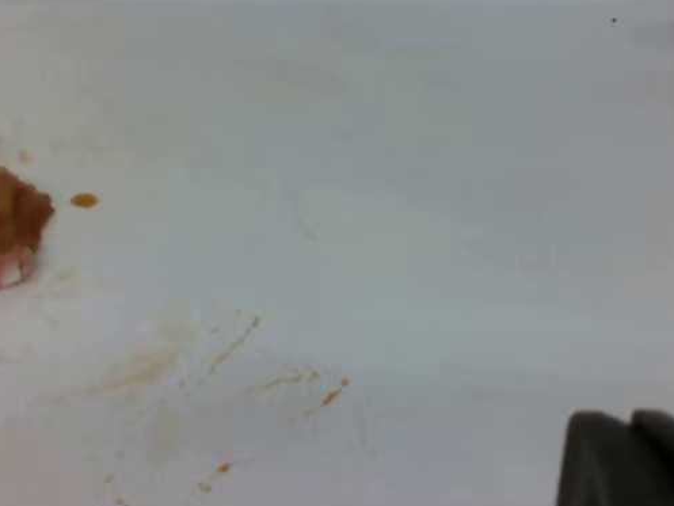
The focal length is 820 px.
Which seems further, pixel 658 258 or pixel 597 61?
pixel 597 61

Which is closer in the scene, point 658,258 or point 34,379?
point 34,379

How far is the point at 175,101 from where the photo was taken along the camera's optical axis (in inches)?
18.07

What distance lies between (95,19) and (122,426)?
0.327 meters

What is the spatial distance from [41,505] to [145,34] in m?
0.333

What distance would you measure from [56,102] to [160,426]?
0.762 feet

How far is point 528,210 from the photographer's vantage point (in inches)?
16.14

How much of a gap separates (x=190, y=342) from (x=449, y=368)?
10.3 cm

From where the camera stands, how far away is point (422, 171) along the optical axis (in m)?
0.427

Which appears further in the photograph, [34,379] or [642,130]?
[642,130]

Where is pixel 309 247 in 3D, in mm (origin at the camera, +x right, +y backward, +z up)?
(-12, -375, 2)

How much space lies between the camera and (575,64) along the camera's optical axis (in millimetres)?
524

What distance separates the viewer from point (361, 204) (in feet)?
1.319

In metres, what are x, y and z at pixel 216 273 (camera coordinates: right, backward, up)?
(-0.052, -0.356, -0.009)

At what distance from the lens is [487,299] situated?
1.181 ft

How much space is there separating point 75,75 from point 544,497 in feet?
1.127

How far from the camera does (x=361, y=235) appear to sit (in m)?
0.384

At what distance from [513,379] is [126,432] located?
0.488 feet

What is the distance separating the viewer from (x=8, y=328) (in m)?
0.321

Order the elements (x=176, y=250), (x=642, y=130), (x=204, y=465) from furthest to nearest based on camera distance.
(x=642, y=130) > (x=176, y=250) > (x=204, y=465)

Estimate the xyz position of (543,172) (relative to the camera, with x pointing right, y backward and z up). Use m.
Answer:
(0.106, -0.435, 0.041)

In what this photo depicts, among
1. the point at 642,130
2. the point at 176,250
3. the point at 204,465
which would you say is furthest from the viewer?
the point at 642,130

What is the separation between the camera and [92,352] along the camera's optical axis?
31.6 cm
